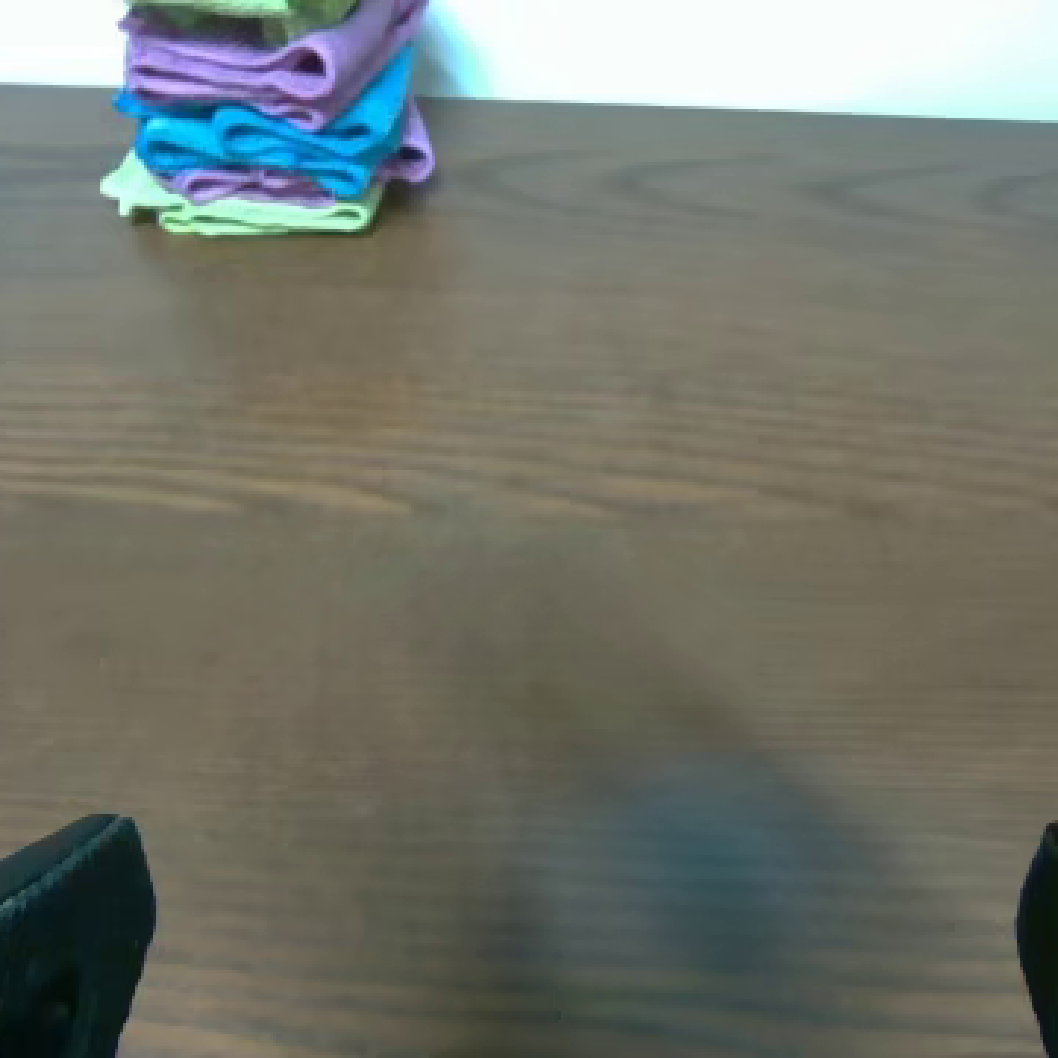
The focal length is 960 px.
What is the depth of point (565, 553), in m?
0.337
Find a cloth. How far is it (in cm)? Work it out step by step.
Pixel: (201, 60)
Edges: (126, 72), (388, 62)
Size in pixels = √((388 - 126)² + (72 - 62)²) = 262 px
Physical size ≈ 11.3 cm
Depth = focal length · physical size / size in pixels = 960 · 11.3 / 262 = 41.4 cm
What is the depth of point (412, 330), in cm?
42.2
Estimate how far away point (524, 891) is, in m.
0.254
